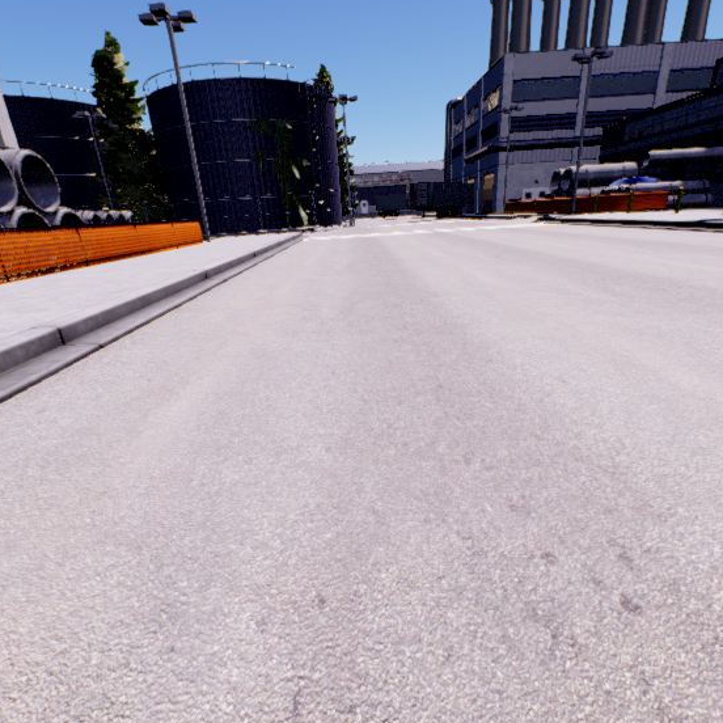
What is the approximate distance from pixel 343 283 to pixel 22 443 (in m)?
6.21

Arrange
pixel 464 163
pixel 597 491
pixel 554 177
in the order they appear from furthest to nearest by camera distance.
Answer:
pixel 464 163 → pixel 554 177 → pixel 597 491

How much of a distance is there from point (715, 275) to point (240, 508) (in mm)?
8148

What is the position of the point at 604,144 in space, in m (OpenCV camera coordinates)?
(24.61, -21.85, 43.87)

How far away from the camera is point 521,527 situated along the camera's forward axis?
5.68ft

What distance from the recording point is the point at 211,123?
37506 mm

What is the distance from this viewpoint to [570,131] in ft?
153

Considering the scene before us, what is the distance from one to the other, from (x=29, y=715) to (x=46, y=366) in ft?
12.1

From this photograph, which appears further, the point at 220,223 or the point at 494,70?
the point at 494,70

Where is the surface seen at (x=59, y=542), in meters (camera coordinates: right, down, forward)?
(-1.32, 0.80, 1.79)

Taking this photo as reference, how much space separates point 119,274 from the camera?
9.76 m

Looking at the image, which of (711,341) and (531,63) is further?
(531,63)

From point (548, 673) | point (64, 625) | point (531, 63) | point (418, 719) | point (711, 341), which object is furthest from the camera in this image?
point (531, 63)

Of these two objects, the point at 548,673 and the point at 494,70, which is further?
the point at 494,70

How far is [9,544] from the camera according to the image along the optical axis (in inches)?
70.8

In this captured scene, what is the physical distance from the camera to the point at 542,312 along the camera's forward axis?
5190 millimetres

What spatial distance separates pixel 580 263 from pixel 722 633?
8.87 m

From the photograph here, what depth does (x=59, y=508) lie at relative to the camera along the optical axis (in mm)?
2017

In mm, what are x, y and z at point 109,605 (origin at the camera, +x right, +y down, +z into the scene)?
(-913, 886, 1466)

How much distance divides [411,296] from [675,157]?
110 feet

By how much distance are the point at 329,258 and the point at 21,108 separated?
42.4 meters

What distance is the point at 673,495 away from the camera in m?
1.87

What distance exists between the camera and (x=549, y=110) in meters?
45.9
